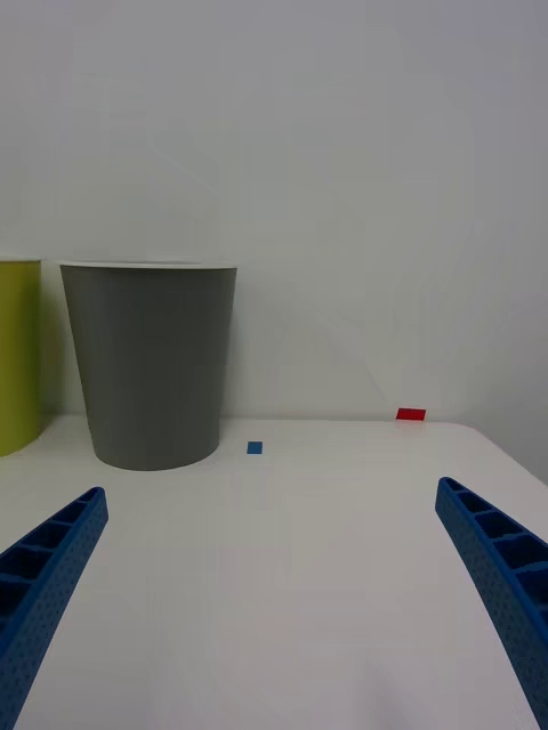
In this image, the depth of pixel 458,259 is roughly 63.4 centimetres.
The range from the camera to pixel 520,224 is 62.3 centimetres.
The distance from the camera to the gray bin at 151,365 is 47.1 centimetres.
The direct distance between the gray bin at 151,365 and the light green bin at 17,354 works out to 17.5 centimetres.
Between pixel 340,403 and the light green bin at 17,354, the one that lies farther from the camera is pixel 340,403.
